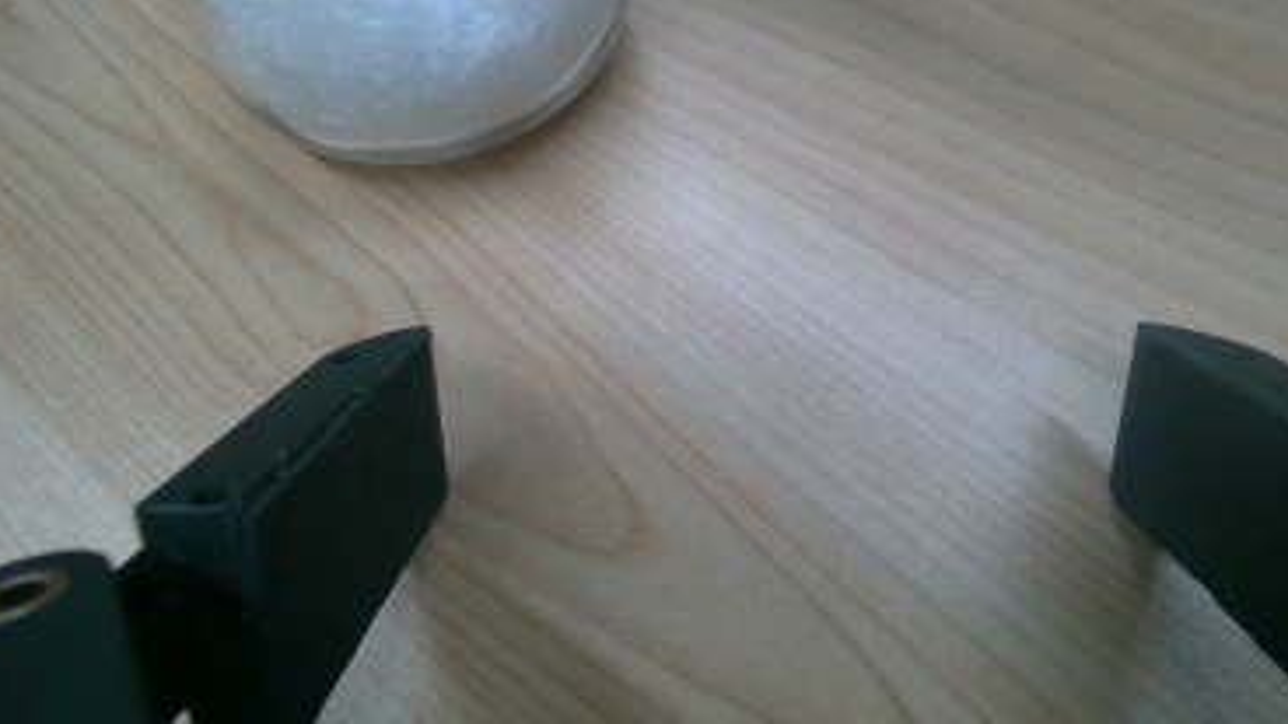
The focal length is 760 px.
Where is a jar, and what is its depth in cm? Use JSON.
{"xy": [397, 12], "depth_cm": 11.9}
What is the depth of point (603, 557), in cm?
11.3
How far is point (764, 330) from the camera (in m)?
0.133
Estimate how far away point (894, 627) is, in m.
0.109
